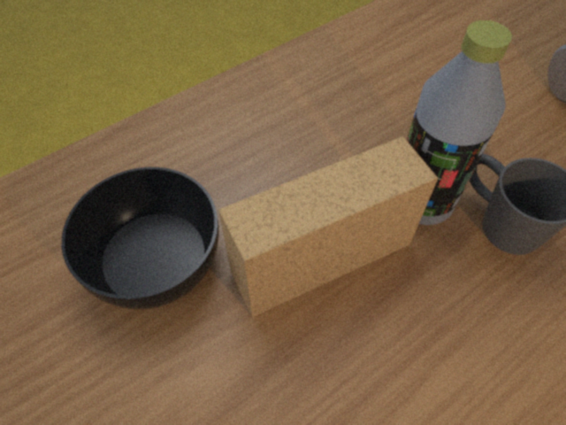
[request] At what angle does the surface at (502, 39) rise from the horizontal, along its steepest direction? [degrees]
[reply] 0
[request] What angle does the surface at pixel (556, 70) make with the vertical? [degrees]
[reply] 0
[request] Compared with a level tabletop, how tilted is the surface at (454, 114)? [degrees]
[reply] 64
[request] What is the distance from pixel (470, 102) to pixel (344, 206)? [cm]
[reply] 11.9
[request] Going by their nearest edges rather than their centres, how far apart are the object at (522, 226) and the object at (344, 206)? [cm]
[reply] 6.8
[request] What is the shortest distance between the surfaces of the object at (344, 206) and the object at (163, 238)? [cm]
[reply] 0.9
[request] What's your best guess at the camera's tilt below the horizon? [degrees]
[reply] 56
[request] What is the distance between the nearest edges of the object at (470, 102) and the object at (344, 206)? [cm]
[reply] 1.1
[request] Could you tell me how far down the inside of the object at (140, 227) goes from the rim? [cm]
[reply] 5.1
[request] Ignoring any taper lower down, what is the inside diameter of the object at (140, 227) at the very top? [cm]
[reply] 12.6
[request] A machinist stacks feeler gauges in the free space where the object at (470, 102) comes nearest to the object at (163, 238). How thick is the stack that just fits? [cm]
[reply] 17.3
